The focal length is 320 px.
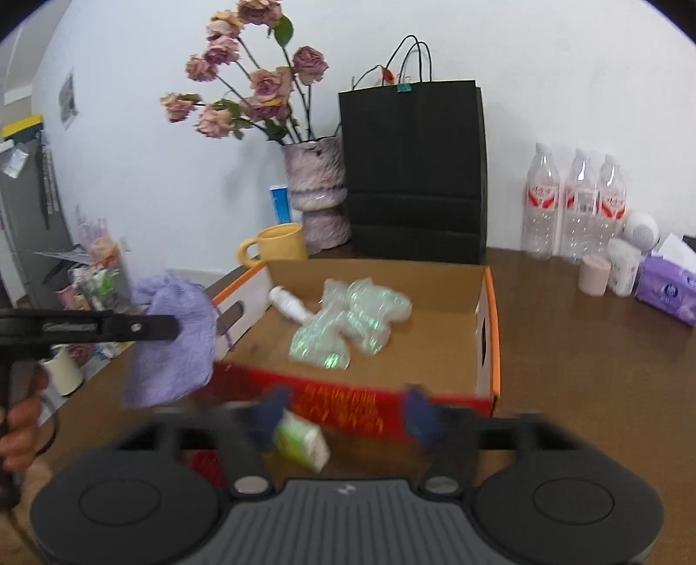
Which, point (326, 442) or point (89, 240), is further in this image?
point (89, 240)

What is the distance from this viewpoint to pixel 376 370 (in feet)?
1.16

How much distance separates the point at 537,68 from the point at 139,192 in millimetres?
1428

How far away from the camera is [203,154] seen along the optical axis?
852mm

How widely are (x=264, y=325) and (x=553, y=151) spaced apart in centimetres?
60.4

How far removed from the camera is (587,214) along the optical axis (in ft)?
1.48

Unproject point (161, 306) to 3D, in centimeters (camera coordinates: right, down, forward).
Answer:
(-14.3, -0.6, 22.1)

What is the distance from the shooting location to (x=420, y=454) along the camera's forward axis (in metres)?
0.25

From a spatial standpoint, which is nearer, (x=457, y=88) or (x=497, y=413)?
(x=497, y=413)

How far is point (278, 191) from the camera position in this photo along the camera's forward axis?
0.69 meters

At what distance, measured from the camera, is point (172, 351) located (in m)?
0.22

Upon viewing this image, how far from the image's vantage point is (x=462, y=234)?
1.698 ft

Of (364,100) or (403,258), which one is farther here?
(403,258)

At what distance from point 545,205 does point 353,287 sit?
0.39m

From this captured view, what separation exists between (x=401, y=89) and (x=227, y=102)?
36.3 cm

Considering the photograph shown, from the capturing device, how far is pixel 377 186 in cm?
55.3

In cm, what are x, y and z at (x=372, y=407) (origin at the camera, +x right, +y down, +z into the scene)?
(1.9, 7.3, 24.4)

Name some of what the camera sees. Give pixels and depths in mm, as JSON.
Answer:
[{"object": "white bottle", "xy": [289, 304], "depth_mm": 454}, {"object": "bubble wrap wad", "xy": [352, 317], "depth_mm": 363}, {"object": "table", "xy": [587, 370], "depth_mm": 295}, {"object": "green packet", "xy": [299, 443], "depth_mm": 230}, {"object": "purple pouch", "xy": [174, 343], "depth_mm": 222}]
